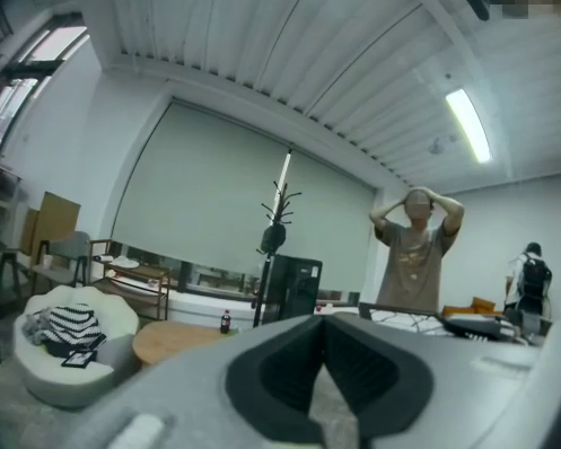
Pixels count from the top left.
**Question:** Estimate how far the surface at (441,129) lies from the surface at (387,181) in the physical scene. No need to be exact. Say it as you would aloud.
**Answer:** One hundred twenty-four centimetres

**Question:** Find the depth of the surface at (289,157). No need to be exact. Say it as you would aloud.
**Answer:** Two hundred twenty-six centimetres

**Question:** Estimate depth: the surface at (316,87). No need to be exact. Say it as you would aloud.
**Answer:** One hundred sixty centimetres

